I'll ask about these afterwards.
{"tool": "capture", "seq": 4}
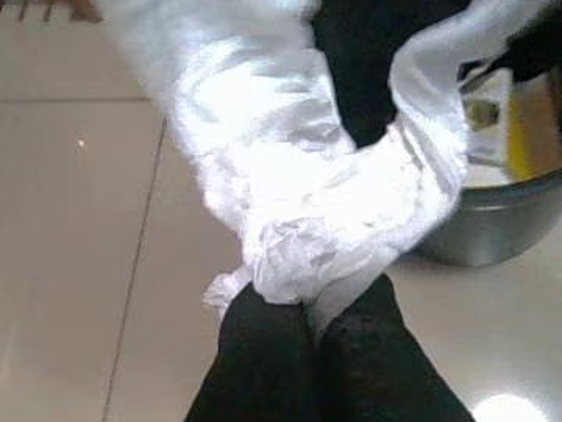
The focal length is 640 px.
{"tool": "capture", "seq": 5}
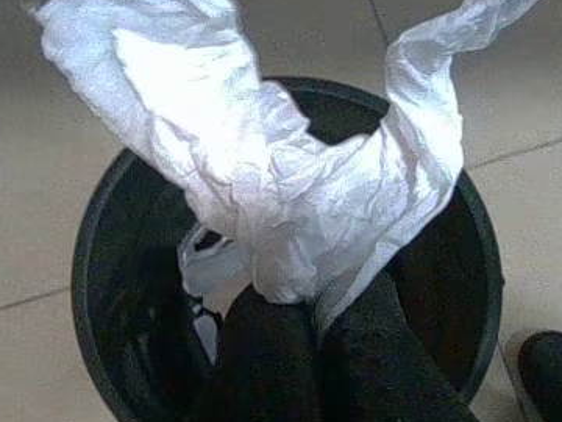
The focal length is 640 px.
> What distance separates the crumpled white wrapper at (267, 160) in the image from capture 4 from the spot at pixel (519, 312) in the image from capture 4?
I'd say 58.0 centimetres.
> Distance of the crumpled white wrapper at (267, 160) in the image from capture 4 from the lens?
The crumpled white wrapper at (267, 160) in the image from capture 4 sits about 10.3 centimetres away.
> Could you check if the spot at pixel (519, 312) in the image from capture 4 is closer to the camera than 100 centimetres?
yes
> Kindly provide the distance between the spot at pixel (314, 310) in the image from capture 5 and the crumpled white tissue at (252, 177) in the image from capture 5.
Somewhere around 2.1 centimetres.
